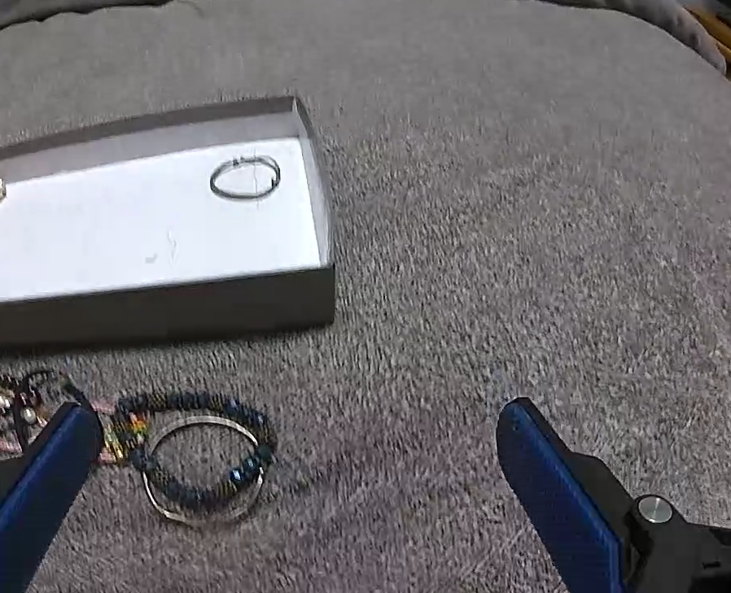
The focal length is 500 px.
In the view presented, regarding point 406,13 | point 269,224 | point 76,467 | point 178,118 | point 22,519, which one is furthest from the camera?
point 406,13

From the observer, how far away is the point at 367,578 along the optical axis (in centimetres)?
16.9

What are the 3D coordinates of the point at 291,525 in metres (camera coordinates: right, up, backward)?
(-0.026, -0.089, -0.178)

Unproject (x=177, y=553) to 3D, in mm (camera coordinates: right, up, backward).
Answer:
(-69, -102, -167)

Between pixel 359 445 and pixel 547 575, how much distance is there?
3.80 inches

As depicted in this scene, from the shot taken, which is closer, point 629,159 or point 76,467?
point 76,467

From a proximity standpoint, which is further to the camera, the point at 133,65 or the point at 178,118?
the point at 133,65

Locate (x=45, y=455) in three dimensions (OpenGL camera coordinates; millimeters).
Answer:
(-60, -32, -78)

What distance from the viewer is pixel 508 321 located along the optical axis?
23.8cm

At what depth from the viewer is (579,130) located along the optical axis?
38.4 centimetres

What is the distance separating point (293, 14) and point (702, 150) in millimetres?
526

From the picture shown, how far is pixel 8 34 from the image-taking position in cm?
61.8

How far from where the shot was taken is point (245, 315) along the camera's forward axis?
0.22 metres

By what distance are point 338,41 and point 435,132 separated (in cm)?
23.8

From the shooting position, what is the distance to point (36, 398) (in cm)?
19.0

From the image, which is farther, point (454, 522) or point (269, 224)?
point (269, 224)

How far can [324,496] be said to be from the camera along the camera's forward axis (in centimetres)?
18.5

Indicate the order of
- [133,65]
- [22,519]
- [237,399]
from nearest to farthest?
[22,519] → [237,399] → [133,65]

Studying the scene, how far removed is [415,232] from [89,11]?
2.510ft

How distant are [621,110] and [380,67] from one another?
247 mm

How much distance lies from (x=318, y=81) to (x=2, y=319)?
0.35 metres

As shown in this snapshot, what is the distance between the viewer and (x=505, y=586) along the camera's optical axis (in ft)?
0.54

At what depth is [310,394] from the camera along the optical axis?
207 millimetres
